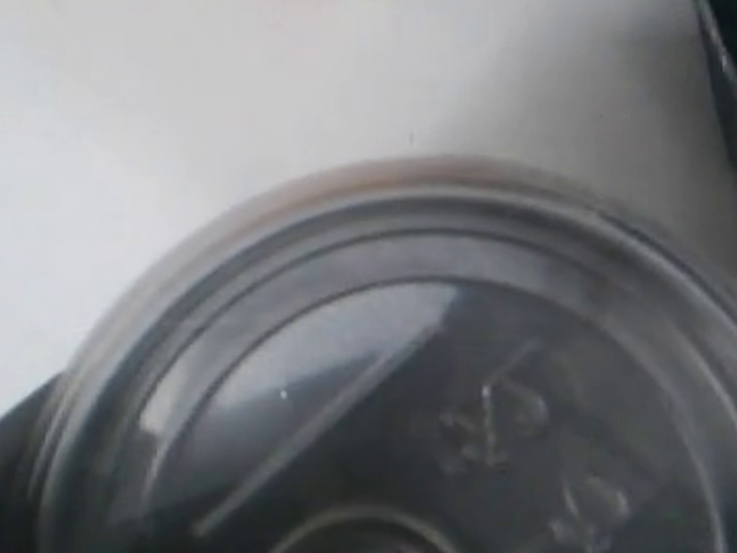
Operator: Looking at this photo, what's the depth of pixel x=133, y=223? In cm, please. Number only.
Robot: 24
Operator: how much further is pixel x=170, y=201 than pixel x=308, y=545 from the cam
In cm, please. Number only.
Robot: 16
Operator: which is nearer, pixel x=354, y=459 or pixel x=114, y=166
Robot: pixel x=354, y=459
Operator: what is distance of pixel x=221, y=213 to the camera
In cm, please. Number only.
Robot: 24
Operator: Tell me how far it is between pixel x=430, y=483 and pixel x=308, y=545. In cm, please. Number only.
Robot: 1
